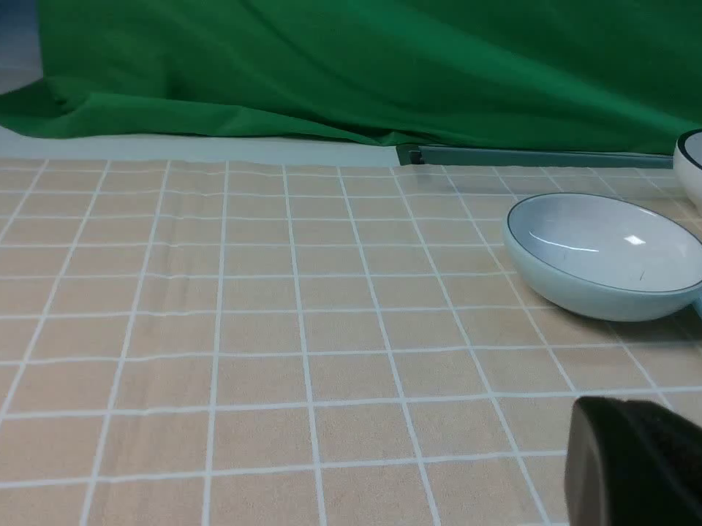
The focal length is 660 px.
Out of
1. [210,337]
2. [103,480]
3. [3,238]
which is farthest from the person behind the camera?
[3,238]

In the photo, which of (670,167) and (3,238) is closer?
(3,238)

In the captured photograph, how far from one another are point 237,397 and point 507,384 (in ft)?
0.468

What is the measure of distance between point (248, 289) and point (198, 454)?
13.0 cm

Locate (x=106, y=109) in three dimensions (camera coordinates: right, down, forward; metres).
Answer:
(-0.209, -0.131, 0.576)

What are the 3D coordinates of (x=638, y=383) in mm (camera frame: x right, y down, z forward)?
(159, 67, 360)

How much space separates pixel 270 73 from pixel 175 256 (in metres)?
0.243

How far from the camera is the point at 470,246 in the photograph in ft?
1.559

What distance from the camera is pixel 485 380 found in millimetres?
353

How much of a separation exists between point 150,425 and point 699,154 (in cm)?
48.6

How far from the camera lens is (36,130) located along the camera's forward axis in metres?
0.577

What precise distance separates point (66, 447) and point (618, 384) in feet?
0.917

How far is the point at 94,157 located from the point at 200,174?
8.9 cm

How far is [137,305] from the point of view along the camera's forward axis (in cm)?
38.5

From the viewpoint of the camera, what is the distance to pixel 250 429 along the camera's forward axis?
0.311 m

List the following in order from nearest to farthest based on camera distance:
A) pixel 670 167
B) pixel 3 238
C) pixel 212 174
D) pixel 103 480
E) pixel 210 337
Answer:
pixel 103 480 → pixel 210 337 → pixel 3 238 → pixel 212 174 → pixel 670 167

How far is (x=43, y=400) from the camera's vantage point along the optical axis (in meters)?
0.317

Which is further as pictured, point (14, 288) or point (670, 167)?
point (670, 167)

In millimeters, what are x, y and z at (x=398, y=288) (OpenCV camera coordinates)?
(30, 17, 422)

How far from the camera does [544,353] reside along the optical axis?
37.6 centimetres

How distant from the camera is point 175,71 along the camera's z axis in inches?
23.61

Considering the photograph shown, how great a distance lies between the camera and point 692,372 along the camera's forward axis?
0.372 metres

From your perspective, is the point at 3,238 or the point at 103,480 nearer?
the point at 103,480
